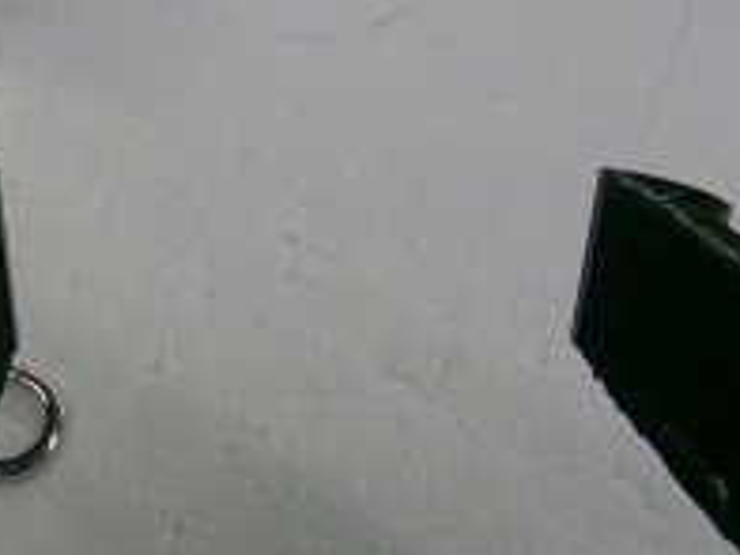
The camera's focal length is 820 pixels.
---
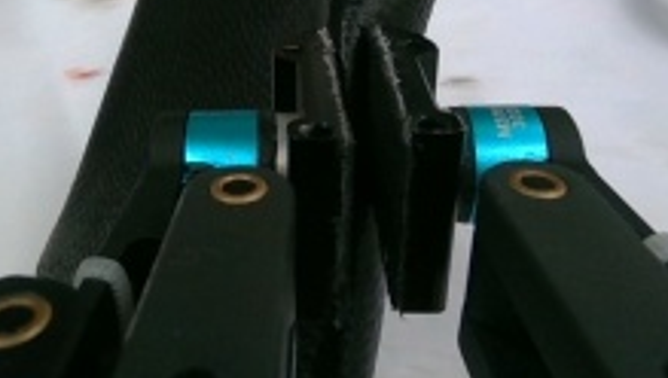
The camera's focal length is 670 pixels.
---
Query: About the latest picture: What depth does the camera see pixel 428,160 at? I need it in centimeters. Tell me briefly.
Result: Around 8.5 centimetres.
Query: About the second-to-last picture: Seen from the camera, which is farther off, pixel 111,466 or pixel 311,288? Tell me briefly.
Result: pixel 311,288
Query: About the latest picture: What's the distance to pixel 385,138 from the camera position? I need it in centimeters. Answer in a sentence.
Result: The depth is 9.4 centimetres.
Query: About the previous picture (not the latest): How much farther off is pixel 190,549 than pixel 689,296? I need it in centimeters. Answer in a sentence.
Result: Pixel 190,549 is farther by 4.1 centimetres.
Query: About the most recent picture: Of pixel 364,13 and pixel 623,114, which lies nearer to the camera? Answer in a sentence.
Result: The nearer one is pixel 364,13.
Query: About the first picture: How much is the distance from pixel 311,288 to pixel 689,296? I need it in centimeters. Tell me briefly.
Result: Estimated: 9.0 centimetres.
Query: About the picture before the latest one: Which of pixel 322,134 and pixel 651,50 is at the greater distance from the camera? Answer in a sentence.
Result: Pixel 651,50 lies farther out.
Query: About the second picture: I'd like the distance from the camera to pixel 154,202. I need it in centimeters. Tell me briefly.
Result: 8.1 centimetres from the camera.
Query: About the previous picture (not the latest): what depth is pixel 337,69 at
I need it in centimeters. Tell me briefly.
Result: Around 21.6 centimetres.
